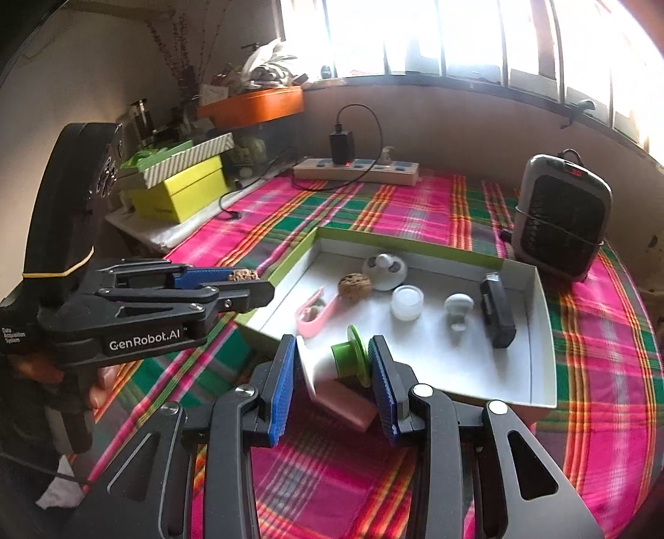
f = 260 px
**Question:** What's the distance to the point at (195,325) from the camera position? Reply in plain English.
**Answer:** From the viewpoint of this photo, the point at (195,325) is 0.101 m away.

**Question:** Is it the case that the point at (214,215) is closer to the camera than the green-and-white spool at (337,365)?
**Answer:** no

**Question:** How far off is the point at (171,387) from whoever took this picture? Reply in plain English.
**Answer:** The estimated depth of the point at (171,387) from the camera is 0.182 m.

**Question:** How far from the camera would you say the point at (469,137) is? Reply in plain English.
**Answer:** The depth at the point at (469,137) is 0.428 m.

